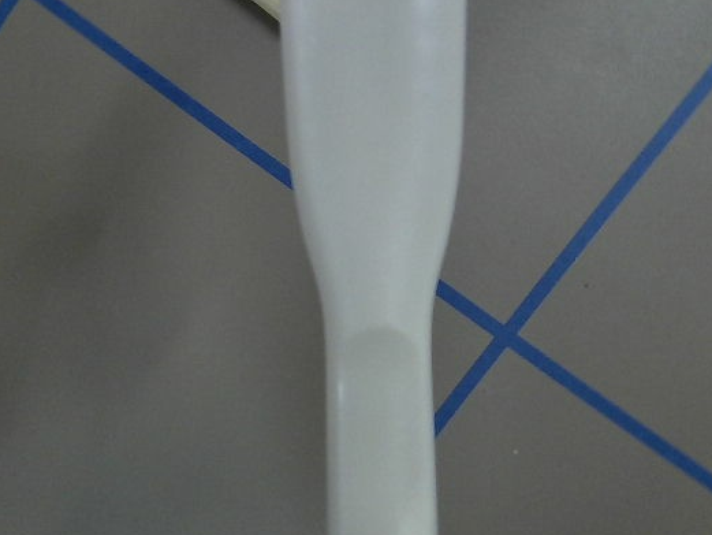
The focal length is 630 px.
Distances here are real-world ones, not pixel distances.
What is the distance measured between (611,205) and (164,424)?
1.070 feet

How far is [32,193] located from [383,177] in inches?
14.35

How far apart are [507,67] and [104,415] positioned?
13.81 inches

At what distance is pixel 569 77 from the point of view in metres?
0.396

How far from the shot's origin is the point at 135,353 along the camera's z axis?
0.423 m

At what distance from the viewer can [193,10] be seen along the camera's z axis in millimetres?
395

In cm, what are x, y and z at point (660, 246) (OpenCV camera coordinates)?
(19.2, -1.3, 40.7)

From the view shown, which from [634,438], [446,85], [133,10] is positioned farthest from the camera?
[634,438]

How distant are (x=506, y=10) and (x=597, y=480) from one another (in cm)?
30.8

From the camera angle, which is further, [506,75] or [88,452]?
[88,452]

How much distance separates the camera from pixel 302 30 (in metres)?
0.126

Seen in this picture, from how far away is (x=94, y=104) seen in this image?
0.404 m

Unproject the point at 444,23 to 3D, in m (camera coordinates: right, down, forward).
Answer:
(0.018, -0.049, 0.126)

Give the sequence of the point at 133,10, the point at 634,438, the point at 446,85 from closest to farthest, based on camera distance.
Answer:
the point at 446,85 → the point at 133,10 → the point at 634,438

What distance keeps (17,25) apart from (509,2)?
0.317 meters

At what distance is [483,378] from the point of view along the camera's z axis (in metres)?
0.420

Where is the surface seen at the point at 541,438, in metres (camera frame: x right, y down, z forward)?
(0.121, 0.112, 0.424)

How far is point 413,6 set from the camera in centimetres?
12.2

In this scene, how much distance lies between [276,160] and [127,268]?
124 mm

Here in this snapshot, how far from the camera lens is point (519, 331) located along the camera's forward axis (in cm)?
41.6

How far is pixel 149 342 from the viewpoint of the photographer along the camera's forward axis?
1.384 ft

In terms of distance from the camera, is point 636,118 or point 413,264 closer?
point 413,264

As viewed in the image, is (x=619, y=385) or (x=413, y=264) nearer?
(x=413, y=264)
